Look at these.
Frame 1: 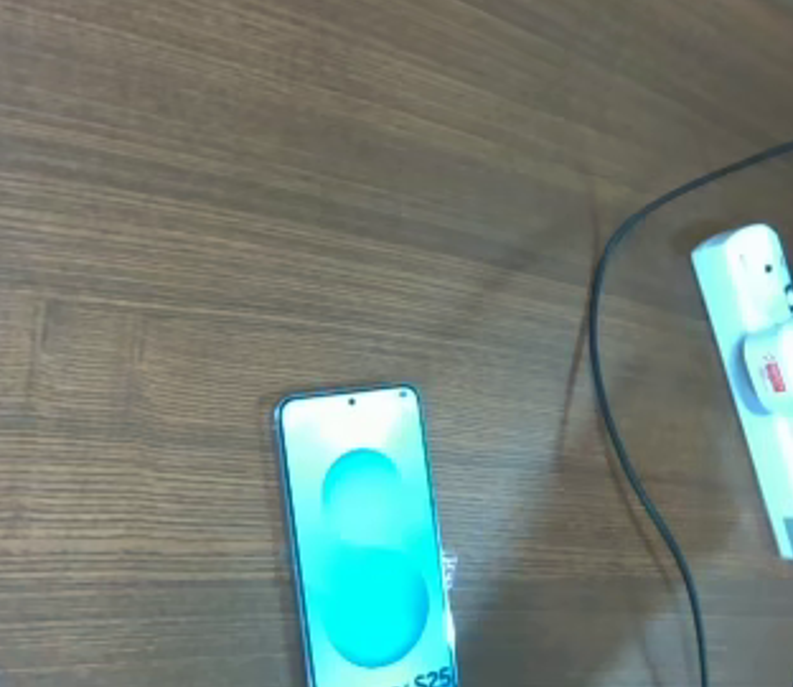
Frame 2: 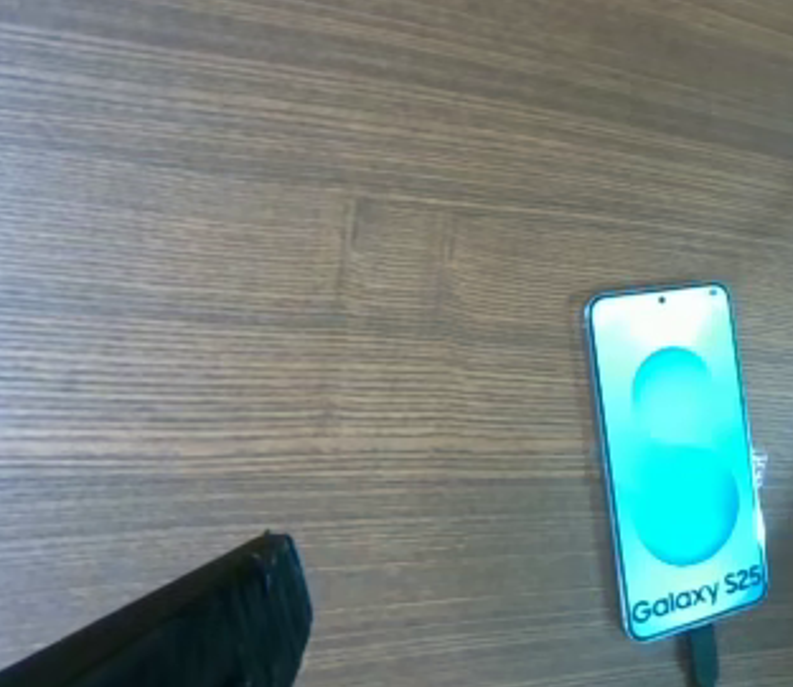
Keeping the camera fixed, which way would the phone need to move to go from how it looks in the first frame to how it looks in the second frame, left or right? right
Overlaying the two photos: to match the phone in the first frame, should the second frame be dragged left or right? left
